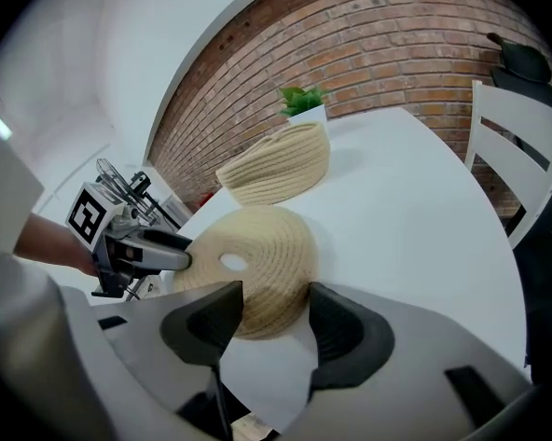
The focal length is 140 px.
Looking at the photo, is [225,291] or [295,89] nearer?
[225,291]

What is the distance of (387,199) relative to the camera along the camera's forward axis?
0.14 meters

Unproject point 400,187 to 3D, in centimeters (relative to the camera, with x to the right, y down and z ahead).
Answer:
(15.7, -4.0, 14.2)

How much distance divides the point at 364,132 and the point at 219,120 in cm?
93.0

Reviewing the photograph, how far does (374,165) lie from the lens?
19.7 centimetres

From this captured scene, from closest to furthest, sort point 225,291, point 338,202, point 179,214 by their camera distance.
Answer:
point 225,291
point 338,202
point 179,214

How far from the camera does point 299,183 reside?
0.22m

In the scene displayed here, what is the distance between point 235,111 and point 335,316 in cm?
102.0

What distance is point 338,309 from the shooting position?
6.3cm

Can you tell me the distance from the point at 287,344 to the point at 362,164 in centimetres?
26.8

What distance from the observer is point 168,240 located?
22.3 cm

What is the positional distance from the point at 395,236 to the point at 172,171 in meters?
2.39

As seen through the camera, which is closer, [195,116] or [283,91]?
[283,91]

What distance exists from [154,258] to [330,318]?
198mm

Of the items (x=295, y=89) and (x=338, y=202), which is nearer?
(x=338, y=202)

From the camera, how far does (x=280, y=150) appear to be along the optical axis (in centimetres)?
18.2

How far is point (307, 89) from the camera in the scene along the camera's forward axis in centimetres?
49.8

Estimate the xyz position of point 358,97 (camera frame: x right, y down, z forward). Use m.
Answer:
(0.355, -0.521, 0.432)

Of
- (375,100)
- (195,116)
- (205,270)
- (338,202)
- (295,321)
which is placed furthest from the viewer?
(195,116)

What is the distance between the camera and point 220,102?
0.70m

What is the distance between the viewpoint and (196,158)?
1.25 meters

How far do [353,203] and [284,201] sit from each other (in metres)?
0.11

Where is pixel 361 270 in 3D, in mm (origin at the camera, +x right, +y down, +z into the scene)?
(73, 44, 108)
